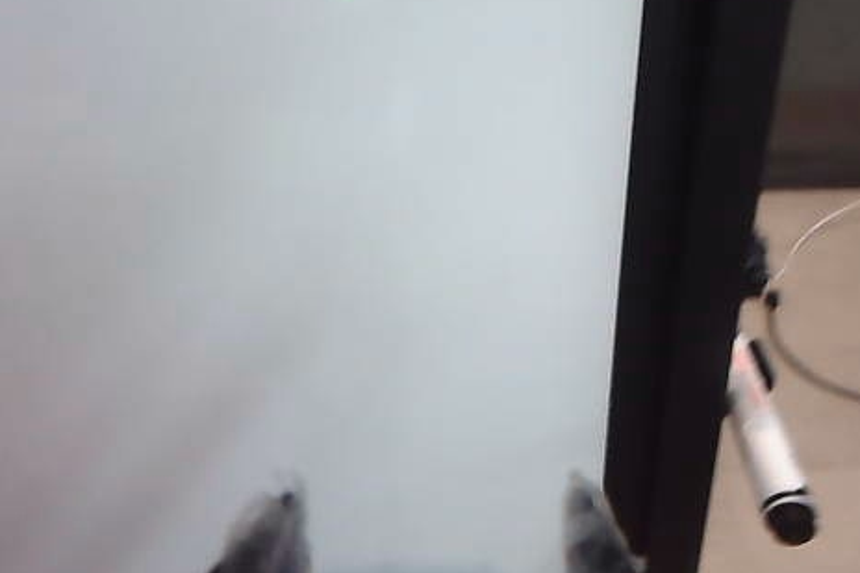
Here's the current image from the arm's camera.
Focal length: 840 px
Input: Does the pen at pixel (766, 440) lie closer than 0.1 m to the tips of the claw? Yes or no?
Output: No
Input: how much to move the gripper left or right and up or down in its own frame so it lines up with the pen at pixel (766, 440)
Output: 0.089 m right; 0.136 m down
